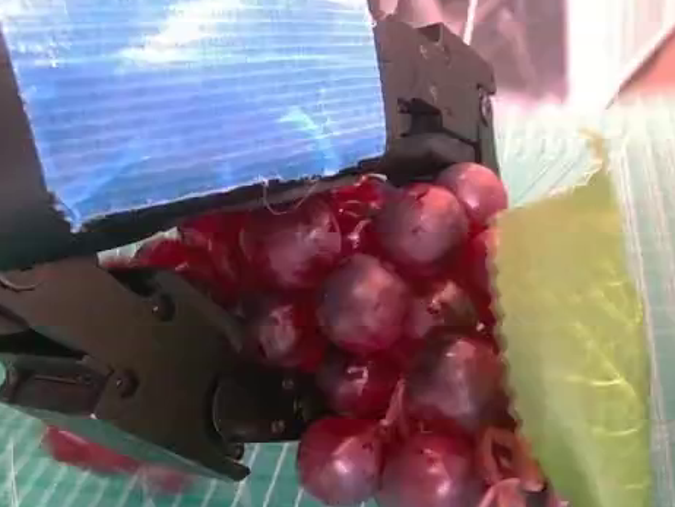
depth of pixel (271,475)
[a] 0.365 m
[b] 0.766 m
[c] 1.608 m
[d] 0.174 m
d
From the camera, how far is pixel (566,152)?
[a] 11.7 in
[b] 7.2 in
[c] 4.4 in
a
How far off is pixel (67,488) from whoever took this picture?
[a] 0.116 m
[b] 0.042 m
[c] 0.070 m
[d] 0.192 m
d
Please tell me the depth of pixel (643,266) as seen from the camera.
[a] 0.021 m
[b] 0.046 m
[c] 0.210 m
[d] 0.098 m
c
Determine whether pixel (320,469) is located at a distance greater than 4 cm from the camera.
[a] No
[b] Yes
b
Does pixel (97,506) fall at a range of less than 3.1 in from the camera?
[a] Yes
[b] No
b
